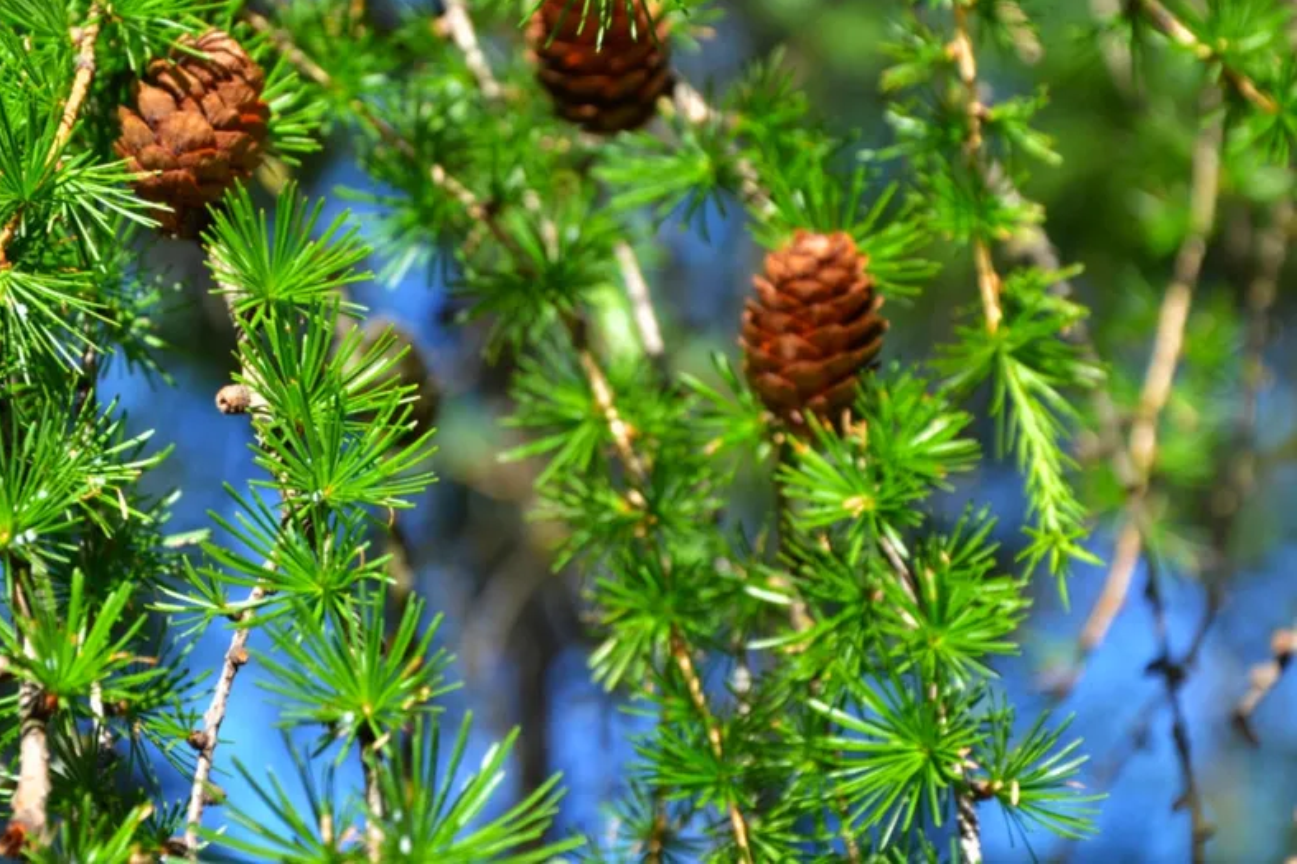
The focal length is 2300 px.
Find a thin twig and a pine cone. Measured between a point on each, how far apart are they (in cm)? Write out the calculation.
Thin twig: pixel (246, 614), depth ≈ 31.7 cm
Pine cone: pixel (195, 129), depth ≈ 34.3 cm
Gap across the image ≈ 6.9 cm
Depth gap = 34.3 − 31.7 = 2.6 cm
Straight-line distance = √(gap across the image² + depth gap²) = √(6.9² + 2.6²) = 7.4 cm
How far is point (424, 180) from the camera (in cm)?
42.4
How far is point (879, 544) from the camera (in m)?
0.37
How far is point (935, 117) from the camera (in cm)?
42.0
